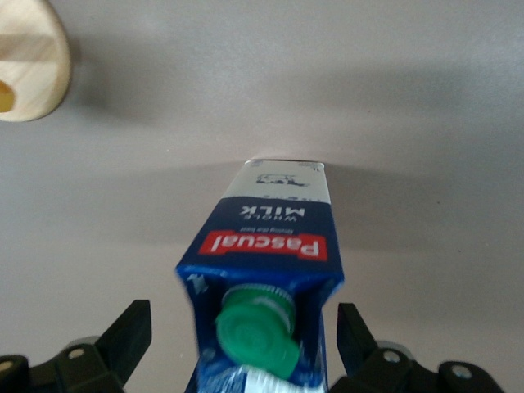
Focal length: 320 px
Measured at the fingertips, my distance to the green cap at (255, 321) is 5 centimeters.
